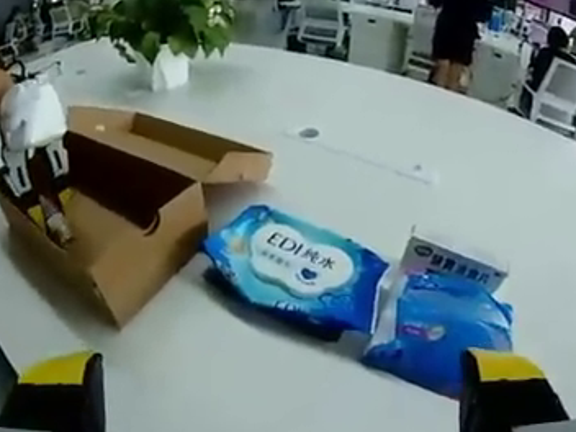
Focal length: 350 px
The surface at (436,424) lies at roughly 24.2 cm from the camera.
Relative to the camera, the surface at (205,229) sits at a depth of 38.5 cm.
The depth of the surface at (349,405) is 26.2 cm.
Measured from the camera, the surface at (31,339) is 27.2 cm away.
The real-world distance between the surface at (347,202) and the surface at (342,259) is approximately 15.1 cm.
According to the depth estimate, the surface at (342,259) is 35.0 cm from the camera.
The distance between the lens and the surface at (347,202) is 48.3 cm.
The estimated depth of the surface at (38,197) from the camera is 35.9 cm.
